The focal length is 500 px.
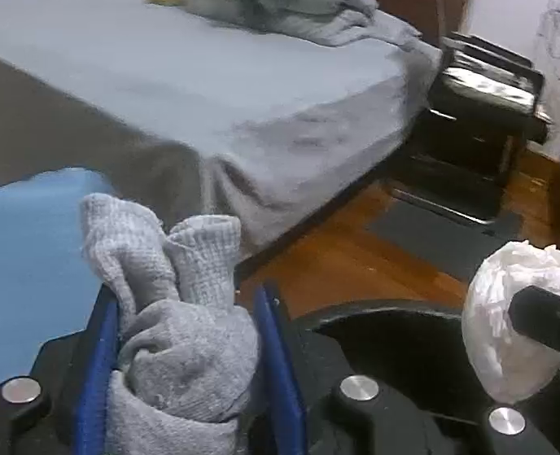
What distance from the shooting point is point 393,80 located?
5.322 feet

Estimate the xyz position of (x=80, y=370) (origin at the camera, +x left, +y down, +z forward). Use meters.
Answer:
(0.034, 0.026, 0.081)

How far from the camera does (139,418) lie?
0.088 metres

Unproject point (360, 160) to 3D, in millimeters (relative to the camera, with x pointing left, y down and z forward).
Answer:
(-249, -199, 1512)

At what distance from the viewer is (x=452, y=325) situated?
16.38 inches

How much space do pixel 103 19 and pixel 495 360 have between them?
5.093 ft

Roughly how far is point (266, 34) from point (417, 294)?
1007 mm

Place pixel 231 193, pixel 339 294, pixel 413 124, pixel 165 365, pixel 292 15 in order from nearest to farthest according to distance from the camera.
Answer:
1. pixel 165 365
2. pixel 231 193
3. pixel 339 294
4. pixel 292 15
5. pixel 413 124

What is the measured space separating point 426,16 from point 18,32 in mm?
1892

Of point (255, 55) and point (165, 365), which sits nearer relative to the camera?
point (165, 365)

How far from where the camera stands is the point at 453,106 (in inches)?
62.67

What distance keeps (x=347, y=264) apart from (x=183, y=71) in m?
0.678

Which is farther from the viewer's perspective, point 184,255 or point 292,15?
point 292,15

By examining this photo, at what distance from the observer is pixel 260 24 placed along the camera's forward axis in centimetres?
166.8

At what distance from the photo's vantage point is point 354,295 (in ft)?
4.126

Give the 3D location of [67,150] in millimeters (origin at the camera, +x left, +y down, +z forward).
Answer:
(424, -150, 930)

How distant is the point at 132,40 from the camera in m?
1.235

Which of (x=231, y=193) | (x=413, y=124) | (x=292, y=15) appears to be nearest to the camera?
(x=231, y=193)

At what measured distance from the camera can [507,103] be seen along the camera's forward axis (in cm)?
149.8

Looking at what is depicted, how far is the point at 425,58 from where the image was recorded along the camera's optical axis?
193.8 centimetres

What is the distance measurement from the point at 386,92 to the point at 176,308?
5.232ft

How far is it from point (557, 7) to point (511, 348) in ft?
7.791

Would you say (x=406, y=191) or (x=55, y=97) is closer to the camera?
(x=55, y=97)
